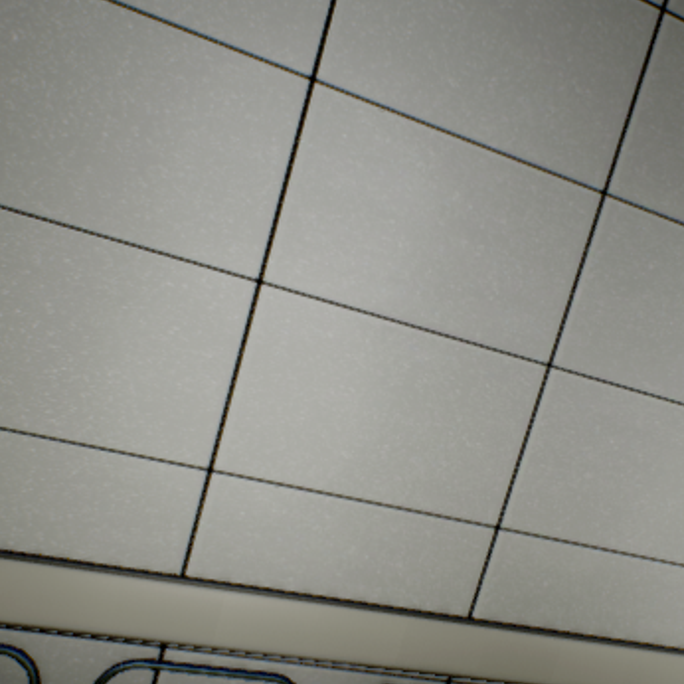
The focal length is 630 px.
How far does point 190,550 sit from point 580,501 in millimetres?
1099

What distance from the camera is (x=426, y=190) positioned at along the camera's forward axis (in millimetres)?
1610

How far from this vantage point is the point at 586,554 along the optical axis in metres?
1.80

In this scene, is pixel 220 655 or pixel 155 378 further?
pixel 220 655

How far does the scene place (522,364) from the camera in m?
1.70

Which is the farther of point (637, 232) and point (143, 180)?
point (637, 232)

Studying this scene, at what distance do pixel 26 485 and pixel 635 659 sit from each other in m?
1.79

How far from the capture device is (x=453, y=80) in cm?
159

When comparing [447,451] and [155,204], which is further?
[447,451]

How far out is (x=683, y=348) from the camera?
5.81 ft

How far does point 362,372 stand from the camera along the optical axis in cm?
164

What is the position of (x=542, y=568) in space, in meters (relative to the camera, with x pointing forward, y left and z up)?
(1.79, -0.60, -0.68)

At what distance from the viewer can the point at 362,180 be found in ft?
5.20

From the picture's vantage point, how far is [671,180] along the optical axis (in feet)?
5.59

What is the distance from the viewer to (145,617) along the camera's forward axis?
1.59 metres

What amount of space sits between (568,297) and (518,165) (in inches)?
14.9

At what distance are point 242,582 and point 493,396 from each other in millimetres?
833

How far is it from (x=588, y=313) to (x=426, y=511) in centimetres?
71

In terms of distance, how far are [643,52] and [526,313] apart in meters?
0.75

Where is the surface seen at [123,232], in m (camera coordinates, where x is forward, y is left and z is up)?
(1.52, 0.49, 0.24)

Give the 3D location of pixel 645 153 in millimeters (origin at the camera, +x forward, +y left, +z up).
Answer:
(1684, -833, 510)
